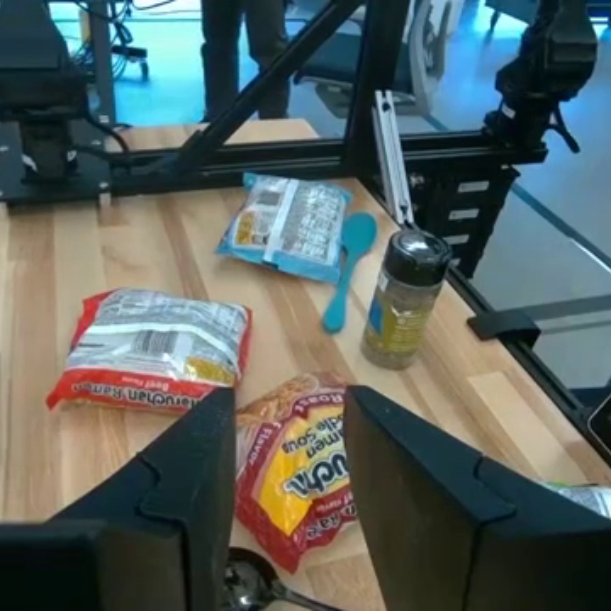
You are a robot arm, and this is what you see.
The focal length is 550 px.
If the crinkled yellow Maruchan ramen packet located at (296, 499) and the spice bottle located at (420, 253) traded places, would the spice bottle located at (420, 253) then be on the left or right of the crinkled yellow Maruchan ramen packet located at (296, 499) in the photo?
Left
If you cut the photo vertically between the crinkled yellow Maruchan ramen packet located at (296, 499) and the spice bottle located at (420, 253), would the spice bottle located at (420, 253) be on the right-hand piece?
Yes
